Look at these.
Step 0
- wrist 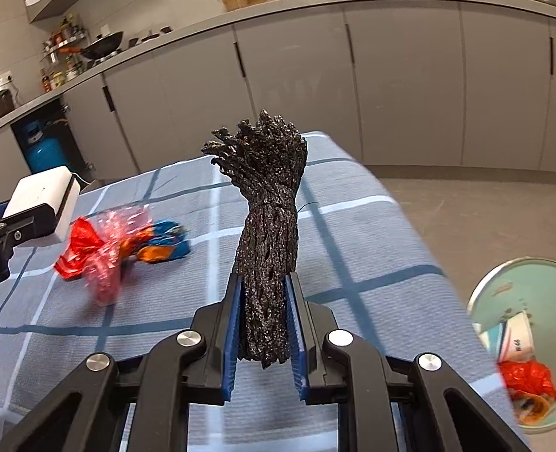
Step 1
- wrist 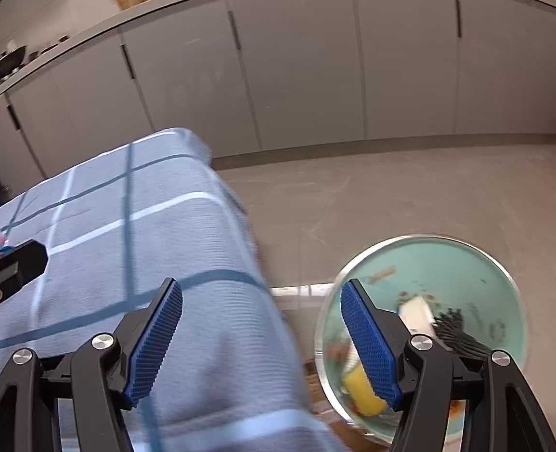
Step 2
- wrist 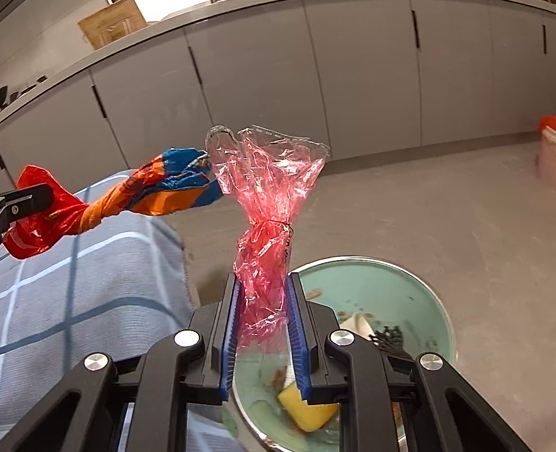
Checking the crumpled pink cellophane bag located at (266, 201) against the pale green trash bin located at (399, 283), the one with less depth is the crumpled pink cellophane bag.
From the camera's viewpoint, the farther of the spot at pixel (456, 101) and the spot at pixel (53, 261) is the spot at pixel (456, 101).
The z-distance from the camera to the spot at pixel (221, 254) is 99.6 centimeters.
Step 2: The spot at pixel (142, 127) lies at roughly 103.8 centimeters from the camera.
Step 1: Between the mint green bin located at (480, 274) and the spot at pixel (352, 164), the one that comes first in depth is the mint green bin located at (480, 274).
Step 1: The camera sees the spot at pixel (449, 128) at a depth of 104.7 centimeters.
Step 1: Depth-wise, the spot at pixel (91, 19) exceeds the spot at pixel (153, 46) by 29.0 centimeters.
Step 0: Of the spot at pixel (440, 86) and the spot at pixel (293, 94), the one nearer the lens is the spot at pixel (440, 86).
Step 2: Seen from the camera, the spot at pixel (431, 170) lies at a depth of 110.8 centimeters.
